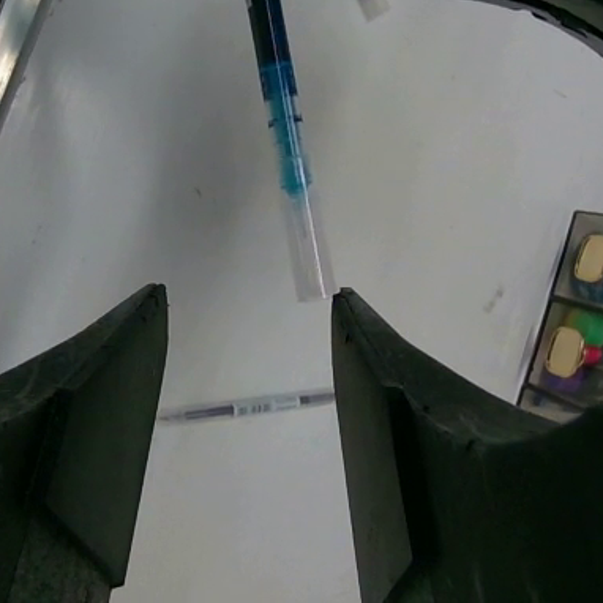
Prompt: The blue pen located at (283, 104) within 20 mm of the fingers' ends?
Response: No

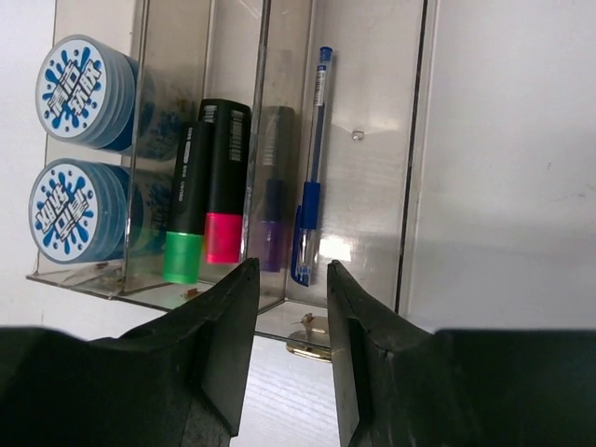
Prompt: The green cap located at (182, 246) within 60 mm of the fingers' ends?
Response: No

